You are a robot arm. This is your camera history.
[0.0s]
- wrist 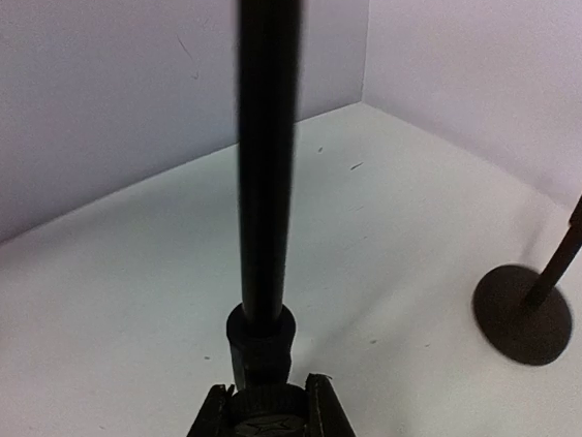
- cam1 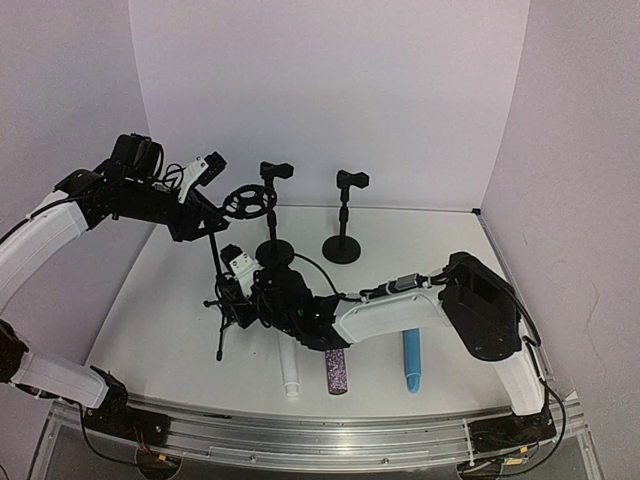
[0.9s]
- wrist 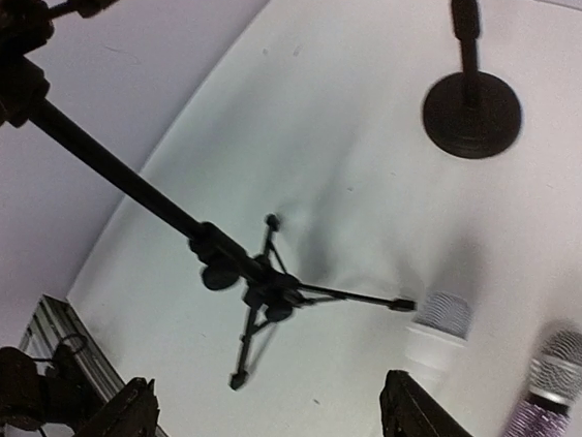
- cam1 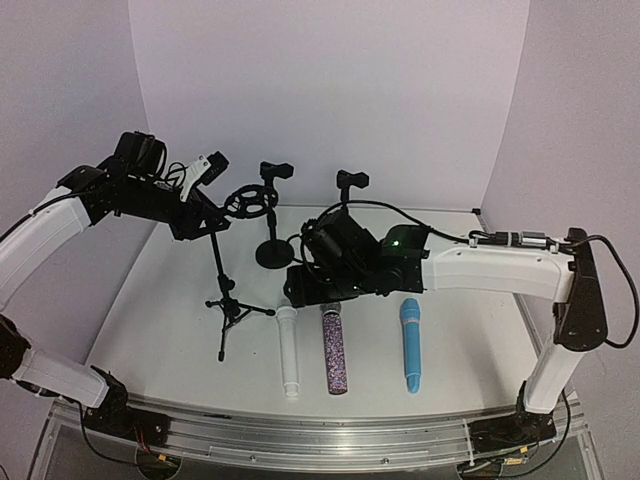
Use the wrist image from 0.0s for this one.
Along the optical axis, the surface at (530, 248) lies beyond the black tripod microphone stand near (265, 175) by 289mm.
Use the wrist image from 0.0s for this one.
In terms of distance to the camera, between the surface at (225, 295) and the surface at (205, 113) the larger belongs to the surface at (205, 113).
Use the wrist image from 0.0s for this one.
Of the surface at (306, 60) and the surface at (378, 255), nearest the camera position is the surface at (378, 255).
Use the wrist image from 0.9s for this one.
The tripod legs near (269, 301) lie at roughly 258mm from the camera.
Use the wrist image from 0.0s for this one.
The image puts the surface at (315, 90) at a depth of 579mm.
